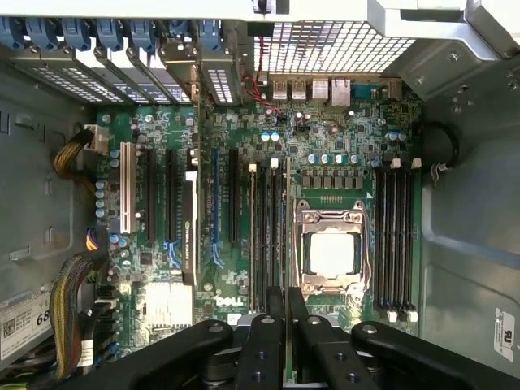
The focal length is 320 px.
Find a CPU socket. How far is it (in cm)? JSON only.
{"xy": [331, 237], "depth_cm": 31.1}
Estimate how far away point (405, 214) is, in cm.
31.6
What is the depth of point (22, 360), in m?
0.251
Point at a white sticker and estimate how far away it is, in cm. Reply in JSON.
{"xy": [504, 321], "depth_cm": 21.1}
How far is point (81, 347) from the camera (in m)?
0.252
